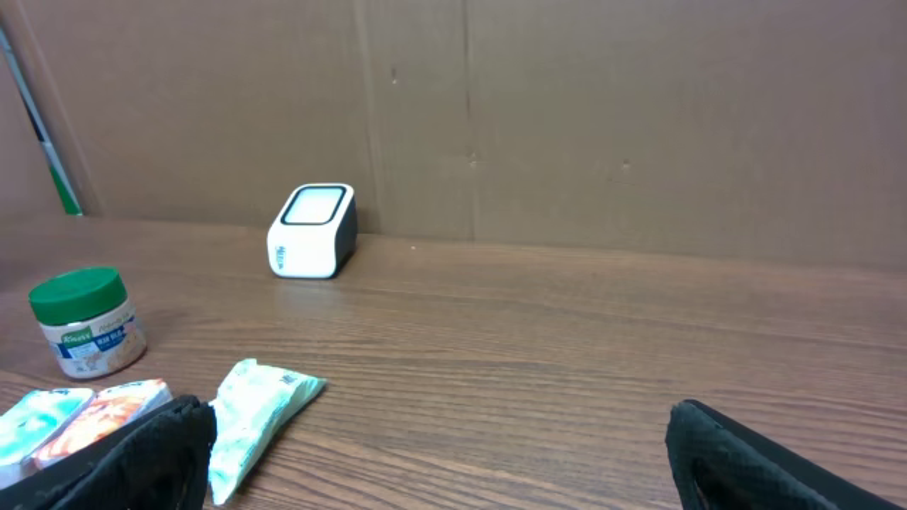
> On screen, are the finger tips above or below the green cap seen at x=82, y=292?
below
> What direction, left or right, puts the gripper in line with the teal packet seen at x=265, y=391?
left
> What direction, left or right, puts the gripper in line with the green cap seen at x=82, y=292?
left
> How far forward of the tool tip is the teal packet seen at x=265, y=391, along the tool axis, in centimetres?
20.0 cm
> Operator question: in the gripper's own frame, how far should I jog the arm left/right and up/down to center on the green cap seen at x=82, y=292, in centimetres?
31.6 cm left, 12.2 cm down
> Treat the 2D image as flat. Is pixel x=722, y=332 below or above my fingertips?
above
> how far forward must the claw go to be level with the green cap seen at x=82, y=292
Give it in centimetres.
26.7 cm
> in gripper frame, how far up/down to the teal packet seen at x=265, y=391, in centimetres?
16.9 cm down
